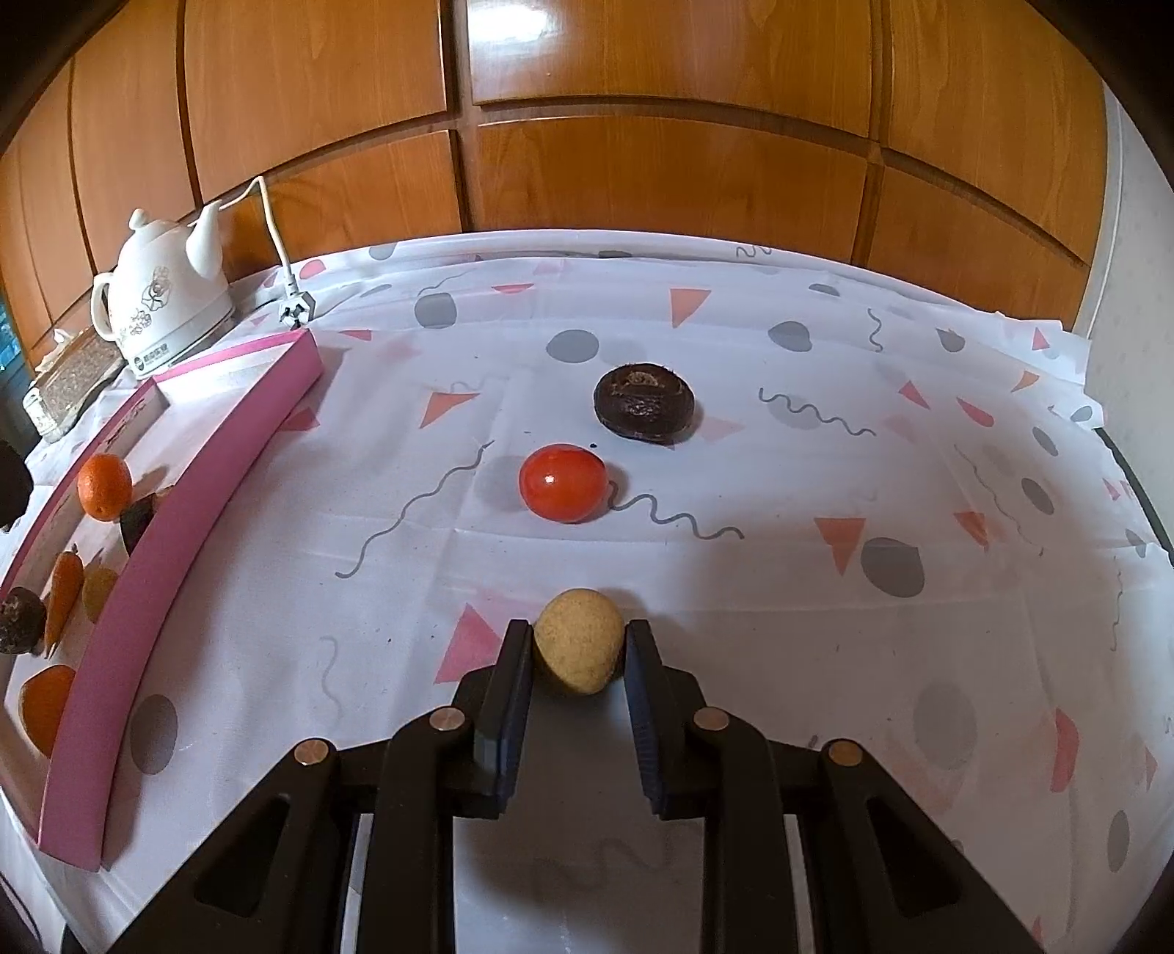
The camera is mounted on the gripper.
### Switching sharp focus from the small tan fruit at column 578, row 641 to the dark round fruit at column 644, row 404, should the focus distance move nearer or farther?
Farther

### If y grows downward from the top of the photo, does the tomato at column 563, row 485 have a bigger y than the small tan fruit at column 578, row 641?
No

